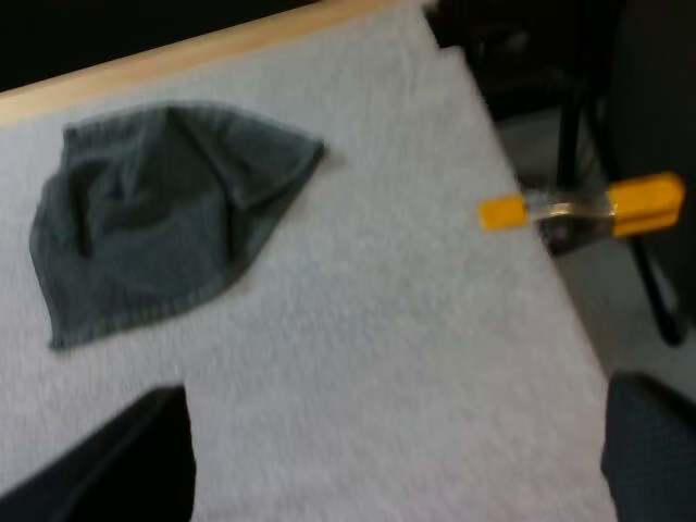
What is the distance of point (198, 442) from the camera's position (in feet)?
1.43

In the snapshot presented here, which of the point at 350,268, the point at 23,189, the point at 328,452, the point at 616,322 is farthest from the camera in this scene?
the point at 616,322

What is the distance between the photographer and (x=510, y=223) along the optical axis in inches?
19.32

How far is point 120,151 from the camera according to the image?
0.59 m

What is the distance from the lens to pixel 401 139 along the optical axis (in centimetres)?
56.1

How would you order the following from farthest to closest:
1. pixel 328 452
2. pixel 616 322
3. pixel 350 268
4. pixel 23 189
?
pixel 616 322
pixel 23 189
pixel 350 268
pixel 328 452

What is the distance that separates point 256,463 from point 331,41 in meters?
0.42

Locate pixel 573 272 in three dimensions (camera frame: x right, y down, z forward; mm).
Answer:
(399, 2, 1217)

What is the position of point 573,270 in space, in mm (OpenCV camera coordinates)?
(399, -2, 1218)

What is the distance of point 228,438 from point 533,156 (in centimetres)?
117.0

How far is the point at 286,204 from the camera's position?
538 millimetres

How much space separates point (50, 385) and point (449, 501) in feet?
0.97

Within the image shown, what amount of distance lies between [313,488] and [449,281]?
6.71 inches

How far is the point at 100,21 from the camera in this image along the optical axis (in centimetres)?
80.2

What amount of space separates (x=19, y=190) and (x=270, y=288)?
0.28 m

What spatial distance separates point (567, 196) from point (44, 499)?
0.47 meters

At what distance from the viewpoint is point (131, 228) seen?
0.55m

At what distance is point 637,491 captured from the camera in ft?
0.32

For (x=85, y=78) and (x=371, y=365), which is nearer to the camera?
(x=371, y=365)

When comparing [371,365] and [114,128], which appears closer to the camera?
[371,365]

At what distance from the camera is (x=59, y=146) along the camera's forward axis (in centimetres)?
63.6

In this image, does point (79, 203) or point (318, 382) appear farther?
point (79, 203)

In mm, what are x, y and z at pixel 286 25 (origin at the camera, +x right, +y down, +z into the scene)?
(-70, -251, 679)
